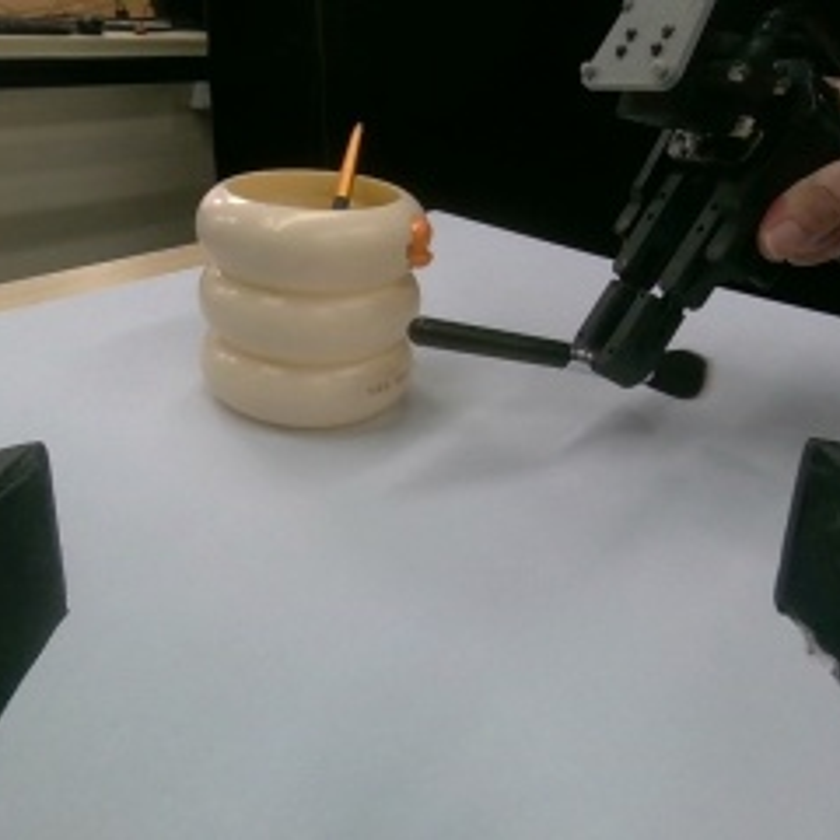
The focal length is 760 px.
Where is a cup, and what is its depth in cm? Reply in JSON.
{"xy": [309, 295], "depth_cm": 31.5}
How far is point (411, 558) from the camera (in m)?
0.272
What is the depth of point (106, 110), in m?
1.633
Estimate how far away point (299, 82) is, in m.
1.451
